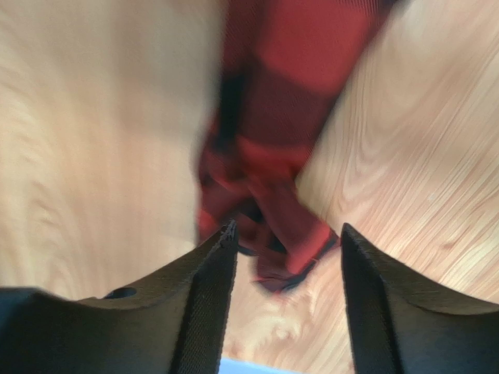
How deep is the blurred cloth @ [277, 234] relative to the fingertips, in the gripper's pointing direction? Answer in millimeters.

Only counting the approach direction, the blurred cloth @ [277, 234] is forward of the fingertip plane by 29 mm.

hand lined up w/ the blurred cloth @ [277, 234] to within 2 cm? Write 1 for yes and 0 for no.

0

